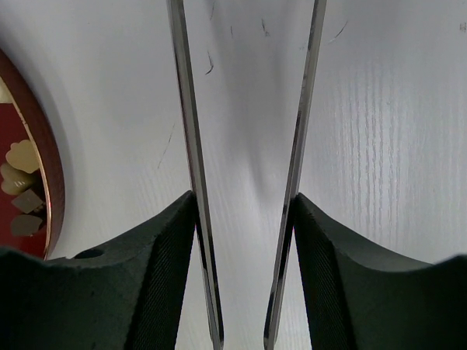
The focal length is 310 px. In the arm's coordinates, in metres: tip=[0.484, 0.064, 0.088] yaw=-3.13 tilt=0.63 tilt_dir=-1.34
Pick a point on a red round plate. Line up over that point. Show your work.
Red round plate: at (32, 178)
Going straight down, the gripper lands at: (260, 164)
Offset right in the image ≈ -0.175 m
Offset up in the image ≈ -0.018 m
Image right, in the arm's axes = (cos(yaw), sin(yaw)) = (cos(-3.13), sin(-3.13)) = (-1.000, -0.012)
Image up, in the arm's axes = (-sin(yaw), cos(yaw)) = (0.012, -1.000)
Move = offset right × image right + offset up × image up = -0.175 × (-1.000, -0.012) + (-0.018) × (0.012, -1.000) = (0.175, 0.020) m
Goal = tip + move = (0.484, 0.064) + (0.175, 0.020) = (0.659, 0.084) m
Distance to move = √(0.175² + 0.020²) = 0.176 m
Lined up to begin with (within 0.02 m)? 0.176 ≥ 0.02, so no
